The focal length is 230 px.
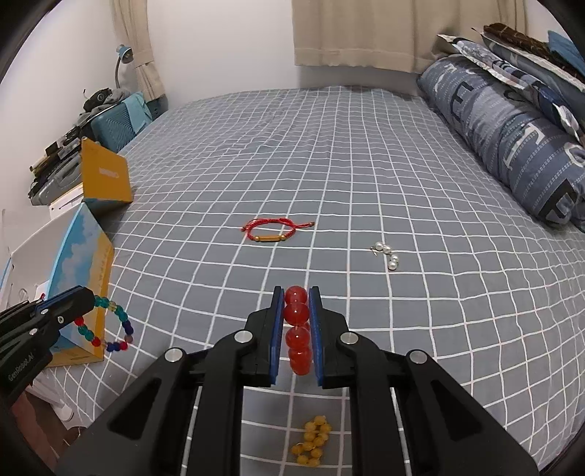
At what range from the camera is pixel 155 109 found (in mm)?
1006

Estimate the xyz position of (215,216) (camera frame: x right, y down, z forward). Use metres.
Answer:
(-0.144, -0.037, 0.371)

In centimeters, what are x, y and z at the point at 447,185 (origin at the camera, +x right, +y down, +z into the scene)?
(32.5, -11.6, 40.6)

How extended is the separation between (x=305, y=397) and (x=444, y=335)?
0.535 feet

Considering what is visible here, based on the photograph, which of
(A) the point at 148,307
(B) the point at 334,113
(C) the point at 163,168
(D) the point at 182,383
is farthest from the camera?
(B) the point at 334,113

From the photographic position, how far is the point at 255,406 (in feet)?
0.546

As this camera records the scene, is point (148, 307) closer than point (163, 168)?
Yes

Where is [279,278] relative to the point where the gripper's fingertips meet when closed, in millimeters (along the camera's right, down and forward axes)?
(-24, 12, 141)

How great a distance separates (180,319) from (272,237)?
6.58 inches

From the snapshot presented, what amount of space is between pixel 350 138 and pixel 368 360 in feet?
2.101

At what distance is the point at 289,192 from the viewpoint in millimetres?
410

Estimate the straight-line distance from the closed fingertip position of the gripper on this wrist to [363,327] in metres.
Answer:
0.126

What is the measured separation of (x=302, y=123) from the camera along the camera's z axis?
701 millimetres

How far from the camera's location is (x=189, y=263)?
11.62 inches

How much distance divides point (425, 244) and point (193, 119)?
103.6cm

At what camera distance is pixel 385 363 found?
5.9 centimetres

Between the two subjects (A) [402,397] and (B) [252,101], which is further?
(B) [252,101]

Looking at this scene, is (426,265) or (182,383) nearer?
(182,383)

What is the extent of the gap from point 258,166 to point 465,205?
0.457 m

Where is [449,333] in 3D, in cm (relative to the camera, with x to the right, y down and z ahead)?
(17.0, 10.8, 19.7)

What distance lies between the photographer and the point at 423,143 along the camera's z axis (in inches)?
22.40

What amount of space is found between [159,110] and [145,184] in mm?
950

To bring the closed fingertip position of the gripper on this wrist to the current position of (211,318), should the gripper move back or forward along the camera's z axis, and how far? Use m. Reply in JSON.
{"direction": "forward", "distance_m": 0.106}

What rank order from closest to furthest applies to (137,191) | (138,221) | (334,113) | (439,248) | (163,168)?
(439,248) < (138,221) < (137,191) < (163,168) < (334,113)

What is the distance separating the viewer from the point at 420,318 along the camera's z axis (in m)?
0.216

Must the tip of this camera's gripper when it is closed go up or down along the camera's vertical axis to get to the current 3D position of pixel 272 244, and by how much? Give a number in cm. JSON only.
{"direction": "up", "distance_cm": 2.8}

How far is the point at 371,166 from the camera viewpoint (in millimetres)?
474
